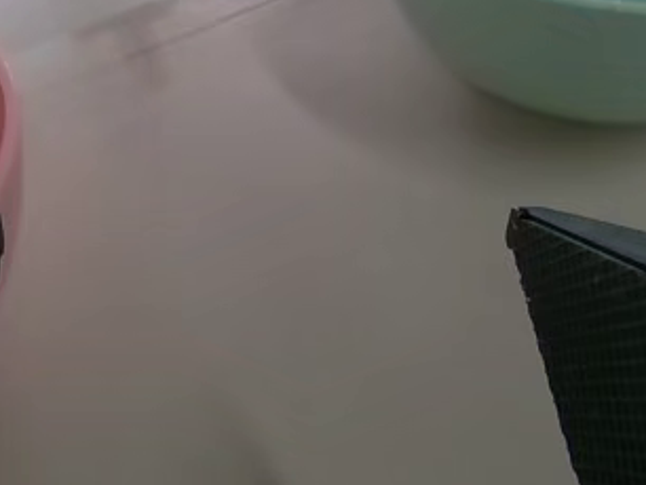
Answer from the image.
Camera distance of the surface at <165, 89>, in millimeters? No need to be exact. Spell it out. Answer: two hundred sixty-seven millimetres
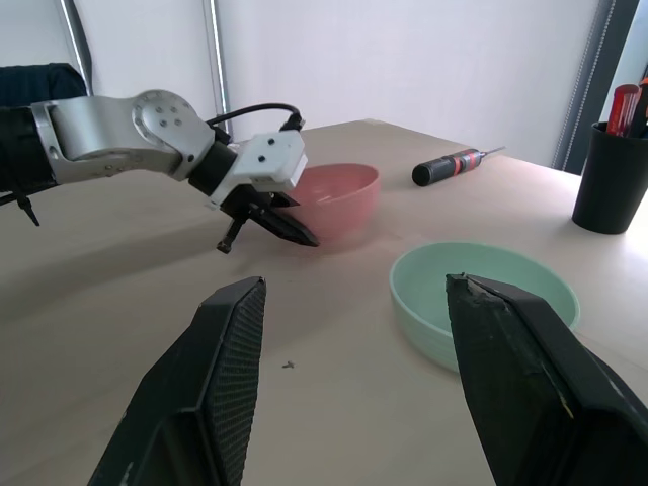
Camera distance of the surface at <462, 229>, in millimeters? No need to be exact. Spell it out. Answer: four hundred sixty-seven millimetres
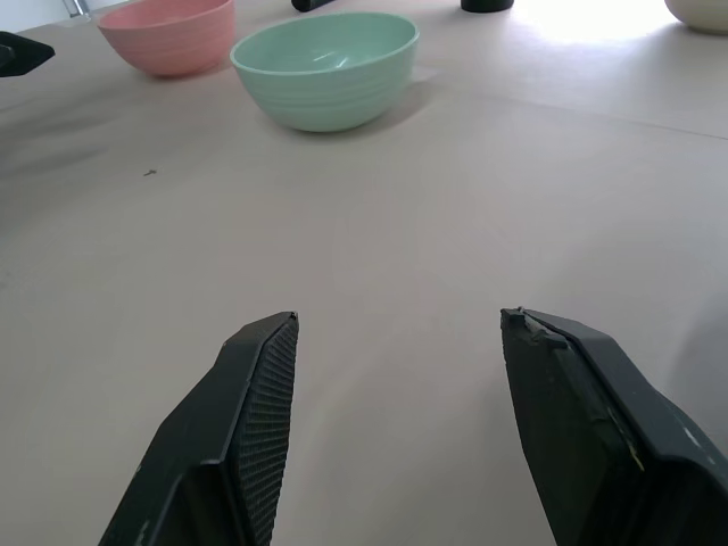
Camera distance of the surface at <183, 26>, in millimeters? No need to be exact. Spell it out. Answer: three hundred eighty-seven millimetres
